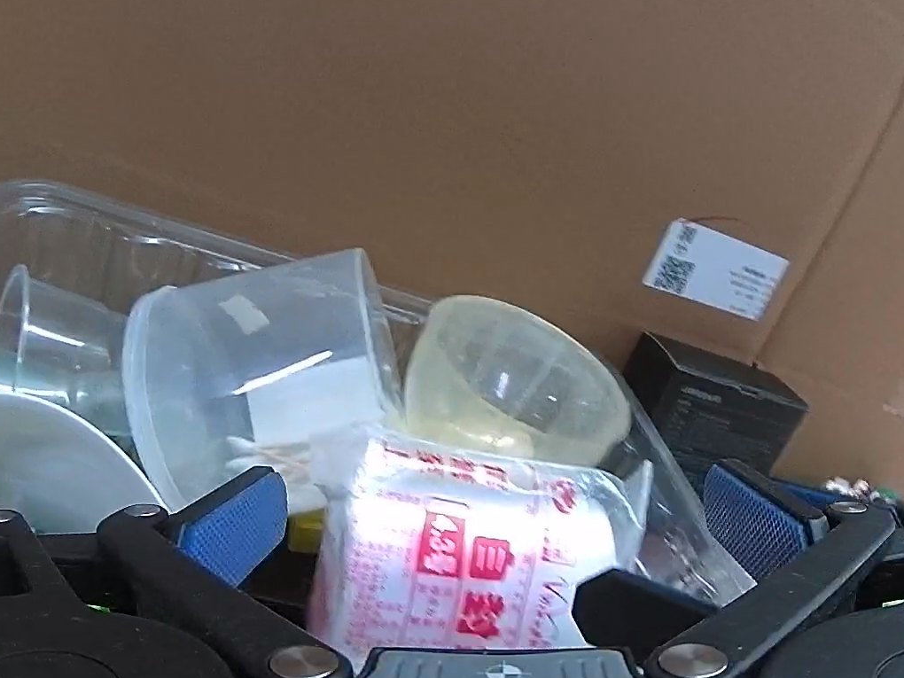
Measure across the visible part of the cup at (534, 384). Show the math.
True span ≈ 8.2 cm
Edge pixels: (410, 359), (627, 403)
Span in the image = √((627 − 410)² + (403 − 359)²) = 221 px
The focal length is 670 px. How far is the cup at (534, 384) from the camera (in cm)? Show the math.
Depth = focal length × true span ÷ span in the image = 670 × 8.2 ÷ 221 = 24.9 cm
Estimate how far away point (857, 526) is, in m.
0.089
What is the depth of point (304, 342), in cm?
19.7
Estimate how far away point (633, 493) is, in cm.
23.6
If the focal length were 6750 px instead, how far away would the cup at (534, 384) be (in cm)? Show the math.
Depth = focal length × true span ÷ span in the image = 6750 × 8.2 ÷ 221 = 250.5 cm
